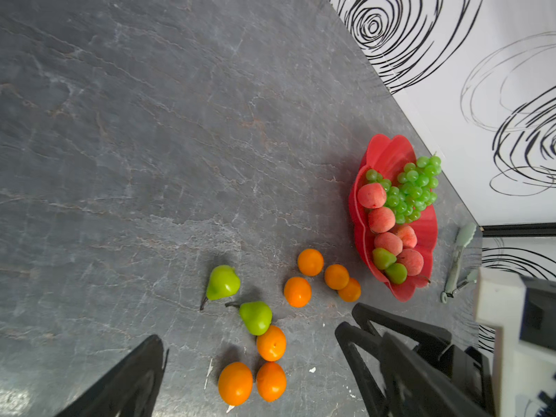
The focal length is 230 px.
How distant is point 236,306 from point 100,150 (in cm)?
18.6

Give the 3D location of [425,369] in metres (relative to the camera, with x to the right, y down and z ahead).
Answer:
(0.045, 0.046, 0.072)

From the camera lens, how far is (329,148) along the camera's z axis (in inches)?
14.57

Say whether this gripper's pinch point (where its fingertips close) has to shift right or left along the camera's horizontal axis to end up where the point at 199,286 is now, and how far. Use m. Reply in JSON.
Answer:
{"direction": "left", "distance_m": 0.076}

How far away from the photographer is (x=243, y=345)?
9.86 inches

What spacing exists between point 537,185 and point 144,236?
90.8 cm

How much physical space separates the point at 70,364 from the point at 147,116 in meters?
0.199

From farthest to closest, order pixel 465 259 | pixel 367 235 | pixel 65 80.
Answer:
pixel 465 259 > pixel 367 235 > pixel 65 80

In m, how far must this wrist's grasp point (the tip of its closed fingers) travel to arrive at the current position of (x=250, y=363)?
0.194

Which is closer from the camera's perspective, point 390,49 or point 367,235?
point 367,235

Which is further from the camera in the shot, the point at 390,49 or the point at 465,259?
the point at 465,259

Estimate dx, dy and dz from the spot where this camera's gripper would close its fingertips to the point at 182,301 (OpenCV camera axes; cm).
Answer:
(-8.9, 3.1, 12.4)

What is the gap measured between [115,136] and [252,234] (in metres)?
0.159

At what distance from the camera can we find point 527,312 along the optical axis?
0.138 m

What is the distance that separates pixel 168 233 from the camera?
0.715ft

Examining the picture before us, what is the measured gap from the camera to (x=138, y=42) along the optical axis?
0.720 ft

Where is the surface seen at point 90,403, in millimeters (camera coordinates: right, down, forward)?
(-49, 47, 59)

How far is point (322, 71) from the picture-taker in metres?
0.379

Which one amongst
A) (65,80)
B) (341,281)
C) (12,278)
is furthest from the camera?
(341,281)

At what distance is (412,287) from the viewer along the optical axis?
0.382m

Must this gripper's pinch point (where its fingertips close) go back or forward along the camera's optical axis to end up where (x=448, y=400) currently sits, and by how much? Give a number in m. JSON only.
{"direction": "back", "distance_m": 0.033}

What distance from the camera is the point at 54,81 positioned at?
0.180 m

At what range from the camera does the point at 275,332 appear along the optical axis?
0.249m

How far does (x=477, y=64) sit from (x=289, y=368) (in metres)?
0.601

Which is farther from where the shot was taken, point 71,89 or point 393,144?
point 393,144

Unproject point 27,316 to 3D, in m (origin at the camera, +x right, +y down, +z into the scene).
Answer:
(-0.176, 0.071, 0.158)

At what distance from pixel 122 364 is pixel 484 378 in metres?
0.238
